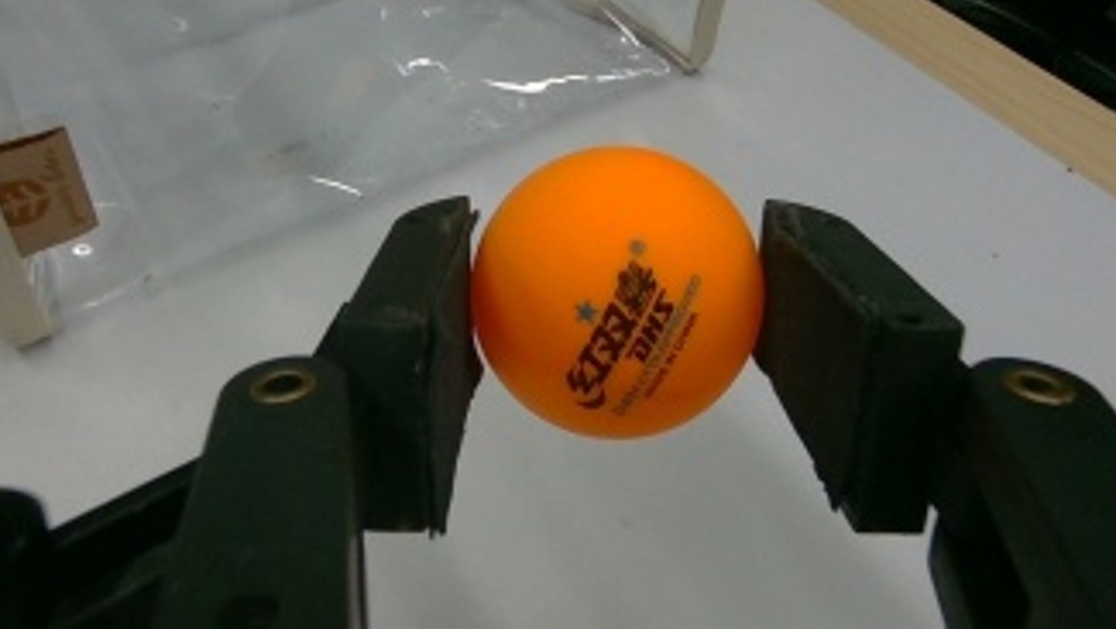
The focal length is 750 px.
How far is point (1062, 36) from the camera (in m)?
1.440
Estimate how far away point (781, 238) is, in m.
0.093
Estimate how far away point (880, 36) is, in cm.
37.7
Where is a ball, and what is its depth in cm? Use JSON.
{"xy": [612, 276], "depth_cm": 8.3}
